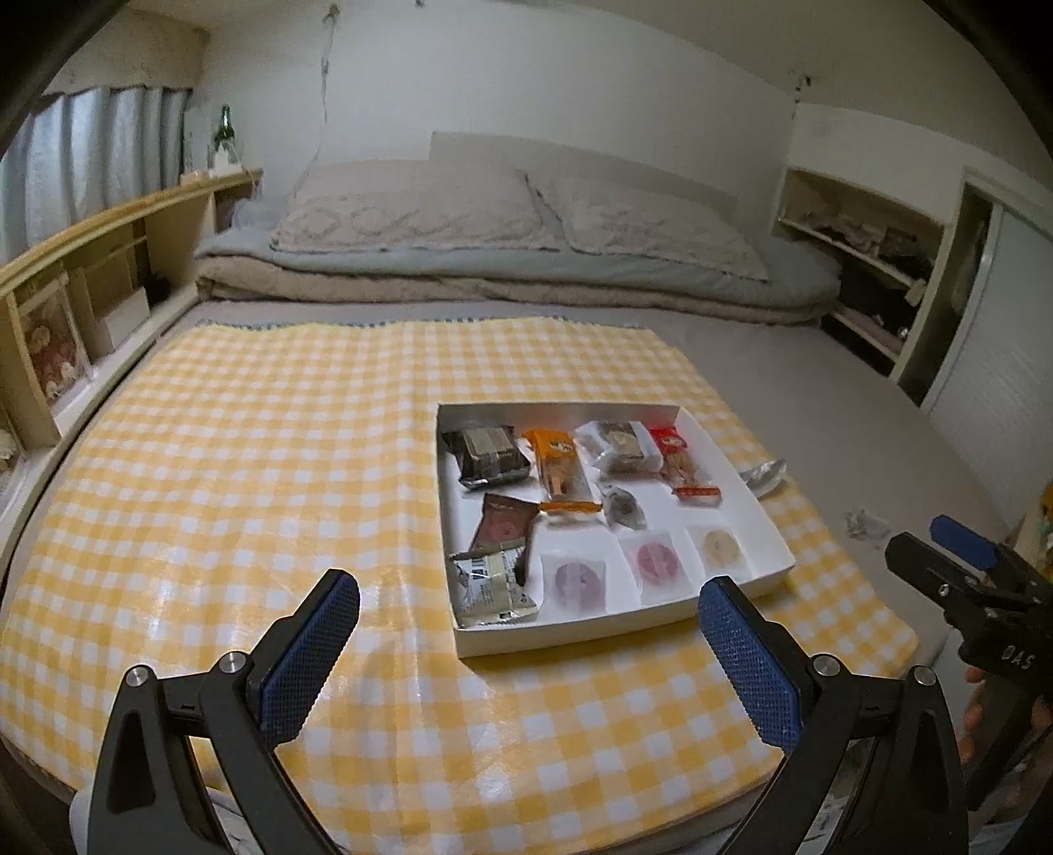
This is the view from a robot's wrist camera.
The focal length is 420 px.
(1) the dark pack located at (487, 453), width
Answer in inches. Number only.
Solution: 3.0
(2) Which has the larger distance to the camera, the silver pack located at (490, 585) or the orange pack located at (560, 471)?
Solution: orange pack
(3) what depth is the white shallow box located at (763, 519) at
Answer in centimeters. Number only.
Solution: 43.0
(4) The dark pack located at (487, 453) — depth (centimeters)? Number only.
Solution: 47.8
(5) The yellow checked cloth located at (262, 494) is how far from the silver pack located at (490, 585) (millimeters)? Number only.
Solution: 281
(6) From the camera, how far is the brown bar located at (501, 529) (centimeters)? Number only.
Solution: 42.6
